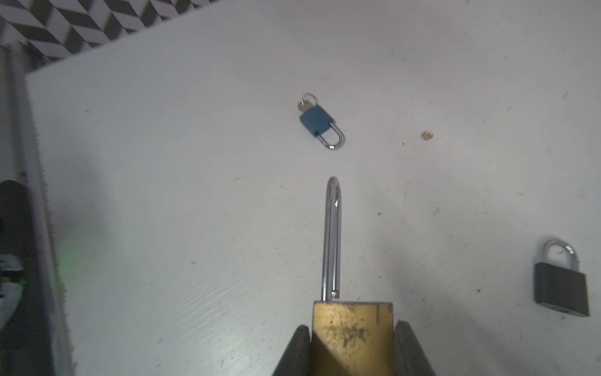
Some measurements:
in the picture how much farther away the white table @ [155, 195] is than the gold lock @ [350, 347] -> 0.170 m
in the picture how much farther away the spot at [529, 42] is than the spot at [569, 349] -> 0.130 m
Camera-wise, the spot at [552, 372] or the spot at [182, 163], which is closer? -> the spot at [552, 372]
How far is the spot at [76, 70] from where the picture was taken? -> 0.351 m
